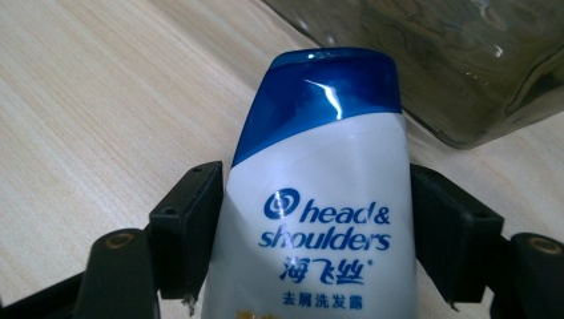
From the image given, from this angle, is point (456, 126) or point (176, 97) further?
point (176, 97)

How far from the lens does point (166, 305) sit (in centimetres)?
8.6

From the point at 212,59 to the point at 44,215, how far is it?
0.297 ft

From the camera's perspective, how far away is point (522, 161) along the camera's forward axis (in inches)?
4.35

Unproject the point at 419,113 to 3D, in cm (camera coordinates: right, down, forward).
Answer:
(5.2, -1.7, 10.9)

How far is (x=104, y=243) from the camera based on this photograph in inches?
2.44

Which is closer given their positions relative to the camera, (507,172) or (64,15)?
(507,172)

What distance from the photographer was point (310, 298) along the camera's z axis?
0.06 metres

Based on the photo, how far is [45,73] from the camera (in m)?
0.12

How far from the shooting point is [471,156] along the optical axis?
11.2 centimetres

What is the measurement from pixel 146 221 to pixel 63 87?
0.07 meters

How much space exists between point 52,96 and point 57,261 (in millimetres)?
68

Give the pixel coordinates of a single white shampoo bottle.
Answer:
(319, 219)

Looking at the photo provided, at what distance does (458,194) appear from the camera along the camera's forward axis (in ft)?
0.23

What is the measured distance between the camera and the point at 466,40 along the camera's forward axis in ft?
0.23

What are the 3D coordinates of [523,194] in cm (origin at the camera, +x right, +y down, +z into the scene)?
(9.1, 1.3, 10.8)

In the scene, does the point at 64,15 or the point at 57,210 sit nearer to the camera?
the point at 57,210

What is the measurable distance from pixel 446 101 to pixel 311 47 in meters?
0.06
